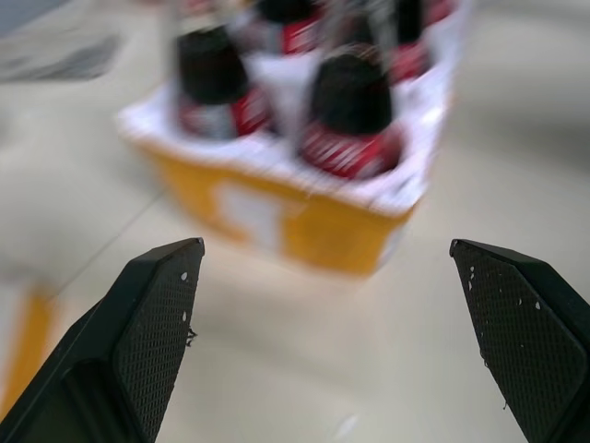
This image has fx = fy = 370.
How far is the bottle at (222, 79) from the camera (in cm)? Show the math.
Actual size ≈ 6.1 cm
Opposite edges: (222, 24), (223, 139)
Apparent size = √((223 - 222)² + (139 - 24)²) = 115 px
Depth = focal length × actual size / apparent size = 370 × 6.1 / 115 = 19.6 cm
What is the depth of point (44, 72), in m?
0.43
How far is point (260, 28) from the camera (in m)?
0.26
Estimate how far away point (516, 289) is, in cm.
7.4
